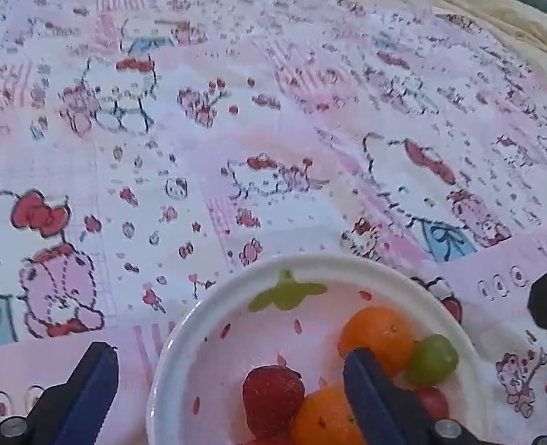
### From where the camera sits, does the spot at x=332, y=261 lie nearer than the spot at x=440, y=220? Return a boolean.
True

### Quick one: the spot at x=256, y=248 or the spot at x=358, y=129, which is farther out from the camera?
The spot at x=358, y=129.

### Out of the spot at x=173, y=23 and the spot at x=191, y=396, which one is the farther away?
The spot at x=173, y=23.

